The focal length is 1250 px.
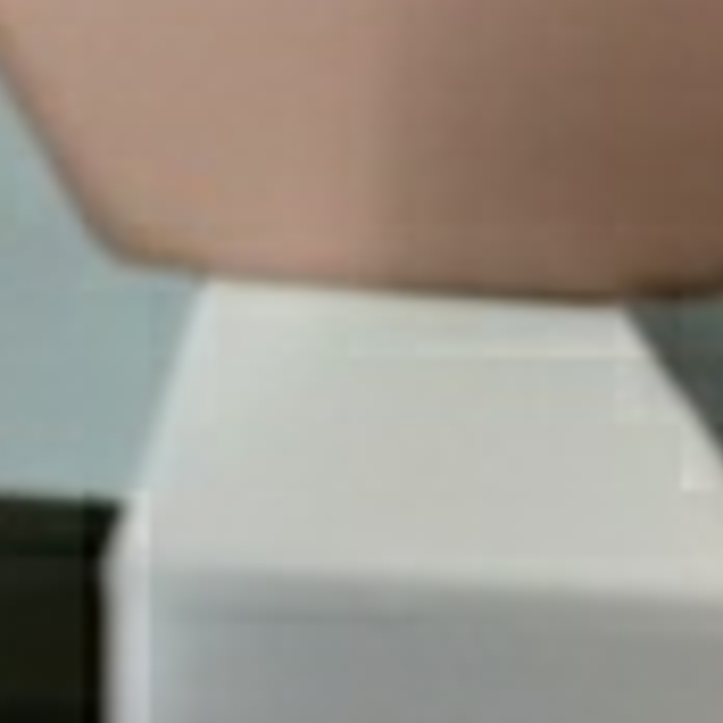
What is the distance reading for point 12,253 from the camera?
1.105 ft

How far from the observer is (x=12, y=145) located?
33.1 cm

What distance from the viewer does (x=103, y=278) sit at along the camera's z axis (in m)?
0.339

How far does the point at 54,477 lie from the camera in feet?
1.155

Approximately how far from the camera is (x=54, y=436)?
0.349 m

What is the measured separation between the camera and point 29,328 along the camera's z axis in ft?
1.121

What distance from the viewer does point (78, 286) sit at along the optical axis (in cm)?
33.9

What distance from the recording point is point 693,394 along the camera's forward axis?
13.86 inches
